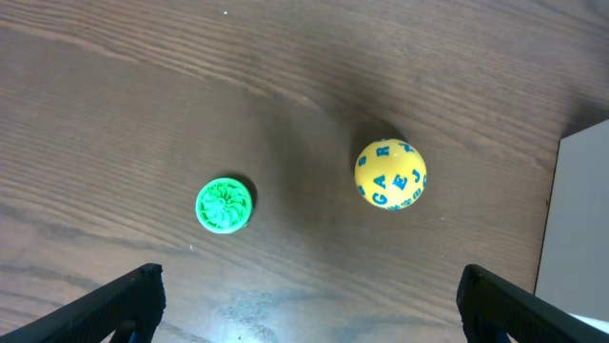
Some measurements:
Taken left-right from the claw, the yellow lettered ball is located 72 mm to the right.
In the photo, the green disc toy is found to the left of the gripper.
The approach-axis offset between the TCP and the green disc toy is 171 mm.
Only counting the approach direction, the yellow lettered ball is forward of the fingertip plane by 169 mm.
